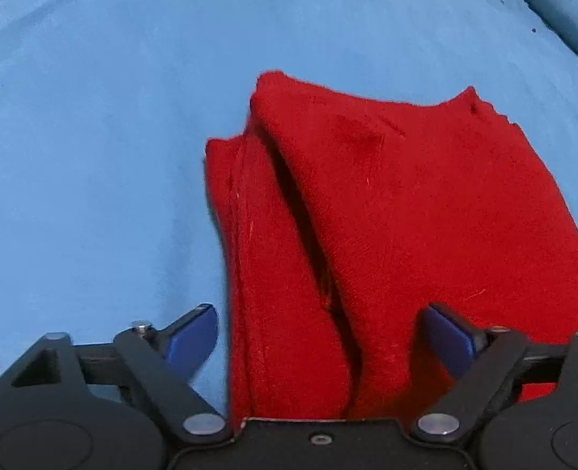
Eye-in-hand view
Give the pixel coordinates of a folded red garment. (411,222)
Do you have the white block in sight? No.
Between point (325,69) and point (166,160), which is further from where the shot was taken? Point (325,69).
Is the separation between point (496,285) and the camera under 200 mm? Yes.
